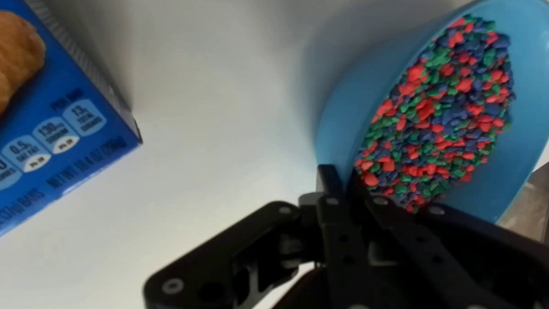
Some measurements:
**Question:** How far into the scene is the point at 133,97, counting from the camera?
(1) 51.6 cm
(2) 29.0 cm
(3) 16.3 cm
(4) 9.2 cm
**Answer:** 3

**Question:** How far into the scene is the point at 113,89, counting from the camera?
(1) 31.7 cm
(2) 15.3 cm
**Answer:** 2

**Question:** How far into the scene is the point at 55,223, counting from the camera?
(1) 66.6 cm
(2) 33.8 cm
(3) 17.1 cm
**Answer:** 3

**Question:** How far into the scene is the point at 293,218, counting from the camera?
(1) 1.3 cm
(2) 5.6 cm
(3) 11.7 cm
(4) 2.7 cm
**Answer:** 3

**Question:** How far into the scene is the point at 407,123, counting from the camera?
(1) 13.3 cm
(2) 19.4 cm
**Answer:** 2

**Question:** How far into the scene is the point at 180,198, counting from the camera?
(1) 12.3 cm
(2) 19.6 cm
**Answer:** 2

